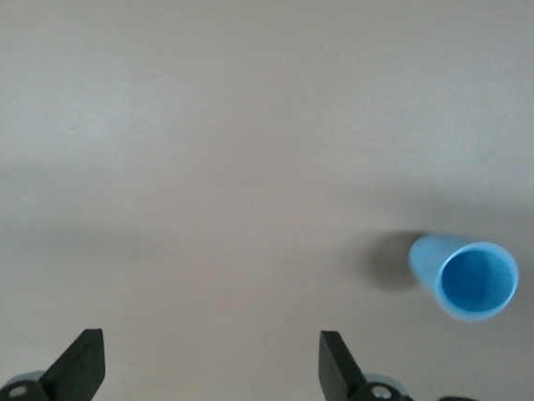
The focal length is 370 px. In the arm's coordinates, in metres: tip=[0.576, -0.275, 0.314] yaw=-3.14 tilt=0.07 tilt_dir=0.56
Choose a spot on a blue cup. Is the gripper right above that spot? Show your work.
Blue cup: at (468, 278)
Spot straight below the gripper: (241, 231)
Gap right in the picture ≈ 0.263 m
Gap up in the picture ≈ -0.048 m
Picture right, in the arm's axes = (cos(yaw), sin(yaw)) = (cos(-3.14), sin(-3.14)) = (-1.000, -0.002)
Picture up, in the arm's axes = (-sin(yaw), cos(yaw)) = (0.002, -1.000)
Move = gap right × picture right + gap up × picture up = 0.263 × (-1.000, -0.002) + (-0.048) × (0.002, -1.000) = (-0.263, 0.047) m
Goal = tip + move = (0.576, -0.275) + (-0.263, 0.047) = (0.313, -0.228) m
Distance to move = √((-0.263)² + 0.047²) = 0.267 m
Lined up (within 0.02 m)? 0.267 ≥ 0.02, so no
